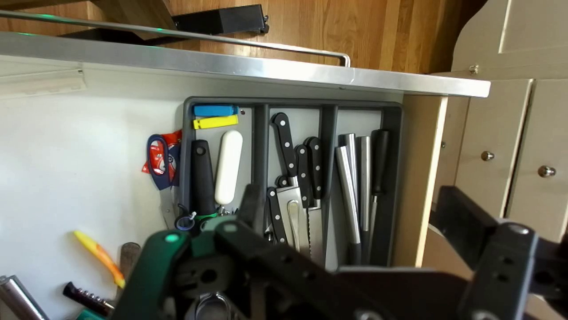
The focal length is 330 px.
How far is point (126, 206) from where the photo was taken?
48.4cm

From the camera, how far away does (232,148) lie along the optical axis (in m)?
0.474

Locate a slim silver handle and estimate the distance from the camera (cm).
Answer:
(293, 217), 52.2 cm

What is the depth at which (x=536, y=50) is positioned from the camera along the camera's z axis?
3.587 ft

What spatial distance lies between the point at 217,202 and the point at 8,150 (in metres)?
0.282

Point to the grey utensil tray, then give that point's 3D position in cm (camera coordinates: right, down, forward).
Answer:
(368, 105), at (12.8, -8.7, 50.8)

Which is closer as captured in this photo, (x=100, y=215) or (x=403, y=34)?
(x=100, y=215)

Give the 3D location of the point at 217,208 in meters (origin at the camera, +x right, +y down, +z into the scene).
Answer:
(-0.105, 0.071, 0.494)

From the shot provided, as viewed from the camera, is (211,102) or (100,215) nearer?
(211,102)

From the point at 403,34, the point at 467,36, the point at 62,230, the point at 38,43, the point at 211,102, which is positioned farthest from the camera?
the point at 403,34

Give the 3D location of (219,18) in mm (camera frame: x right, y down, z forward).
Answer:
(-257, -549, 1253)

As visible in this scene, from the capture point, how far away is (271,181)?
52.0 cm

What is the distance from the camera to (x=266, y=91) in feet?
1.604

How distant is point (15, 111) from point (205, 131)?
24.3 centimetres

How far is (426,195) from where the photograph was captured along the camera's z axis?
493mm

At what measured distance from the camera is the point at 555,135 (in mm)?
1025

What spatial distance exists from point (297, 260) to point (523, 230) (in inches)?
3.25

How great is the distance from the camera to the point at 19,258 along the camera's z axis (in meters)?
0.466

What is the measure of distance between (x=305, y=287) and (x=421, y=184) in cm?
46.7
